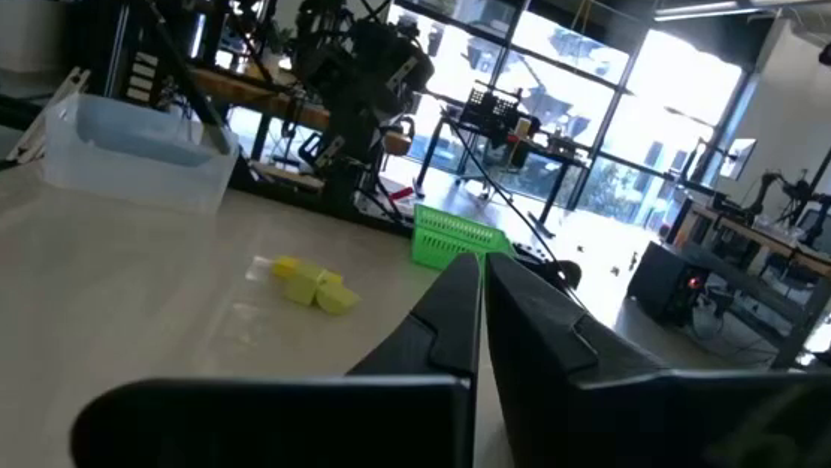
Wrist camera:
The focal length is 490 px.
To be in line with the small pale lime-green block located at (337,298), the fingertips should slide 4.6 inches left.
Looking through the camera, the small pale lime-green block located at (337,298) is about 18.8 inches away.
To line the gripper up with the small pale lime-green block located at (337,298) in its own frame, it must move 8.1 inches down.
